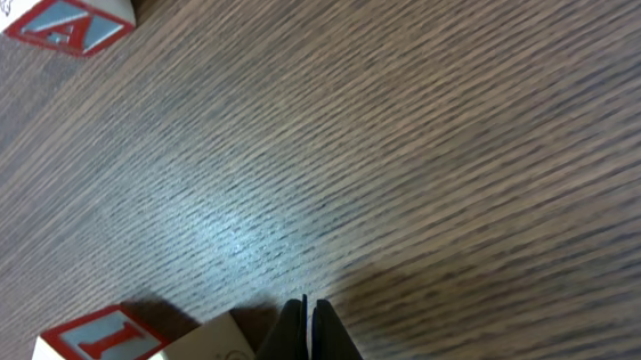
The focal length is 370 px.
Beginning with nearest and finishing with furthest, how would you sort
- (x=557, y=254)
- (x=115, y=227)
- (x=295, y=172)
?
(x=557, y=254) → (x=295, y=172) → (x=115, y=227)

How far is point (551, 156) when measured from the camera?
0.09 meters

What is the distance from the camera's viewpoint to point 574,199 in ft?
0.28

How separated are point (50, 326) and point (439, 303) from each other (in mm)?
161

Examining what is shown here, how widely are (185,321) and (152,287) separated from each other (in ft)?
0.06

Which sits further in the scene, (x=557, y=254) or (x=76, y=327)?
(x=76, y=327)

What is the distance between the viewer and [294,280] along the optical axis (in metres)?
0.11

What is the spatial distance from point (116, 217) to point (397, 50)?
115mm

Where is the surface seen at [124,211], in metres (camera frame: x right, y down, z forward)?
(-0.073, 0.012, 0.135)

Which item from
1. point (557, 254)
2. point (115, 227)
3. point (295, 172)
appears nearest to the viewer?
point (557, 254)

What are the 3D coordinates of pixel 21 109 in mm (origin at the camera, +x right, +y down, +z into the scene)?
(-131, -31, 156)

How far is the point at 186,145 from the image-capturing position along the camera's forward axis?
12.4 centimetres

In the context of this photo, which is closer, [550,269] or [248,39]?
[550,269]

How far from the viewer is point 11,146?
0.16 m

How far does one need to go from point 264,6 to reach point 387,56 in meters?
0.04

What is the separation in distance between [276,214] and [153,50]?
0.243 feet

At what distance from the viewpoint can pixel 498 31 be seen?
8.9 centimetres

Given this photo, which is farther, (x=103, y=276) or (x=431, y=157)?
(x=103, y=276)

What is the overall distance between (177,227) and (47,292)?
80 mm

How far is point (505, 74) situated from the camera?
0.09m

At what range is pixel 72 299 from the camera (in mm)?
148

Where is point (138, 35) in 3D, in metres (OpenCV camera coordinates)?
(-0.065, -0.052, 0.130)

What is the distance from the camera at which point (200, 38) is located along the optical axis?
0.12 meters
